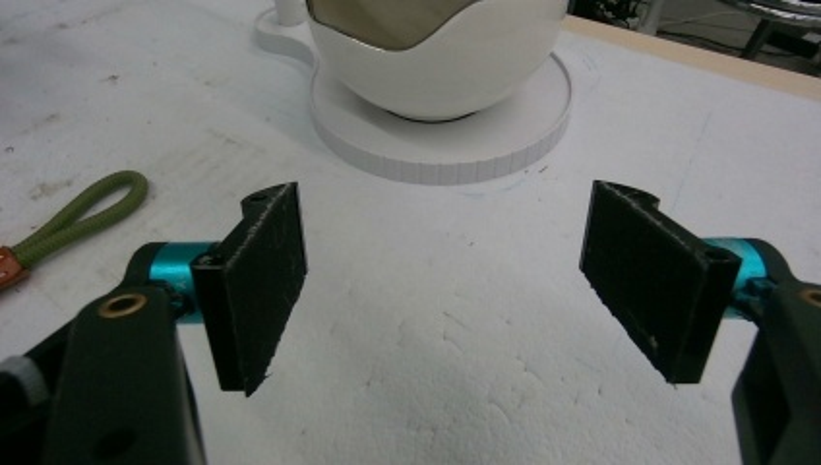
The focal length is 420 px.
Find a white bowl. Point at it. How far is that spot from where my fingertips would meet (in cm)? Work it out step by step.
Where the fingertips would meet: at (443, 256), depth ≈ 11.2 cm
White bowl: at (432, 57), depth ≈ 18.4 cm
Ahead = object depth - fingertip depth = 18.4 - 11.2 = 7.2 cm
Right of the fingertips ≈ 0.1 cm
Down from the fingertips ≈ -8.3 cm
Straight-line distance = sqrt(ahead^2 + right^2 + down^2) = sqrt(7.2^2 + 0.1^2 + (-8.3)^2) = 11.0 cm
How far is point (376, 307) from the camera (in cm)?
18.2
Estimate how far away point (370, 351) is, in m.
0.169
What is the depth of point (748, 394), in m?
0.068
